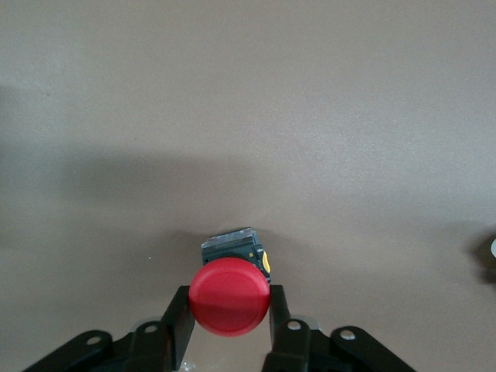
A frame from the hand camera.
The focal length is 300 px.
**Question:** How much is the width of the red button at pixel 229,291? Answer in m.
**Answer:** 0.038m

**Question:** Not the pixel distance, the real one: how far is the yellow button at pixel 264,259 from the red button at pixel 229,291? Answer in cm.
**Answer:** 4.7cm

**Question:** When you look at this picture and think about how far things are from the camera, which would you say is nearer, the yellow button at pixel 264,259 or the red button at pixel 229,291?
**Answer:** the red button

